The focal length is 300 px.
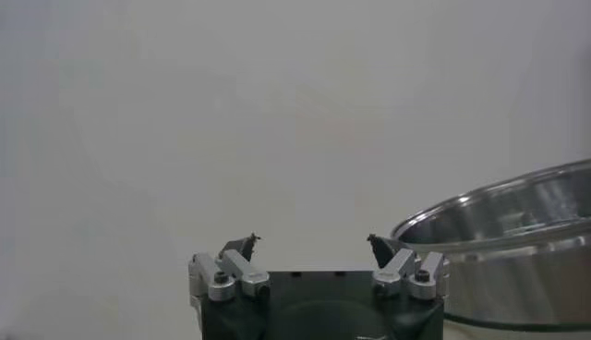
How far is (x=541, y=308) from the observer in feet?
0.744

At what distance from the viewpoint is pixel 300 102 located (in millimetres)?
633

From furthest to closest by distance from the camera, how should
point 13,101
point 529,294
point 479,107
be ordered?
point 479,107 > point 13,101 > point 529,294

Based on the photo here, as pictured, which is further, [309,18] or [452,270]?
[309,18]

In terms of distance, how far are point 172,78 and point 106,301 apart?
443mm

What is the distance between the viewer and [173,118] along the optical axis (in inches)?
23.15

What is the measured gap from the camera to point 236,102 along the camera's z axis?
2.002 feet

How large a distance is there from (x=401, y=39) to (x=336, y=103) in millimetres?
215

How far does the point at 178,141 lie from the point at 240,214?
18.7 cm

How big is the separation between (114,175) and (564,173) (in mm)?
726

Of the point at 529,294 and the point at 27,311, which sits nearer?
the point at 529,294

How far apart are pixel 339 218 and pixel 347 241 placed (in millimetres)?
52

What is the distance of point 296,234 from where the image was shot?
627mm

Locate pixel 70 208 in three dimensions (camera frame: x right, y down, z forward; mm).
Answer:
(-419, 68, 556)

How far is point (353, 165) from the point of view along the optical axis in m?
0.646

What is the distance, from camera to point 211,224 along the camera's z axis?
1.985ft

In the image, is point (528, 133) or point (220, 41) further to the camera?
point (528, 133)

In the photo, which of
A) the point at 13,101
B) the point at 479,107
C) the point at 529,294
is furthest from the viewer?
the point at 479,107

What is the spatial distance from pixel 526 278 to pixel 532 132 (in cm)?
65.5

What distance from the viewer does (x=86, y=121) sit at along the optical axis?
55.8cm

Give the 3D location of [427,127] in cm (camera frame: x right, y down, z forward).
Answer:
(29.1, -9.7, 67.8)

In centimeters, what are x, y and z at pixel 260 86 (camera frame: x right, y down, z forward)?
(-7.4, -17.3, 61.9)

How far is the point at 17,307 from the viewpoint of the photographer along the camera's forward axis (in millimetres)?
541
